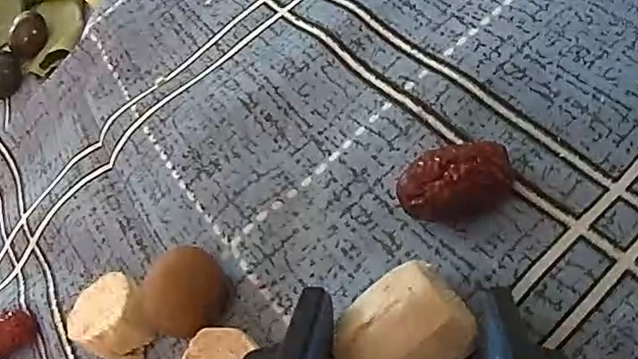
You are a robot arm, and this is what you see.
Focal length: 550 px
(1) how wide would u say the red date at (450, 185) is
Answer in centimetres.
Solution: 2.0 cm
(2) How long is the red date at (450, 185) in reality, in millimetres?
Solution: 30 mm
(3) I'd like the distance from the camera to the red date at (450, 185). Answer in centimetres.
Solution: 13.7 cm
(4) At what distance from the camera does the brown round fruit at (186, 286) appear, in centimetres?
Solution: 13.8 cm
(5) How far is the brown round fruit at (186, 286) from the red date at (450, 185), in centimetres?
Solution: 7.5 cm
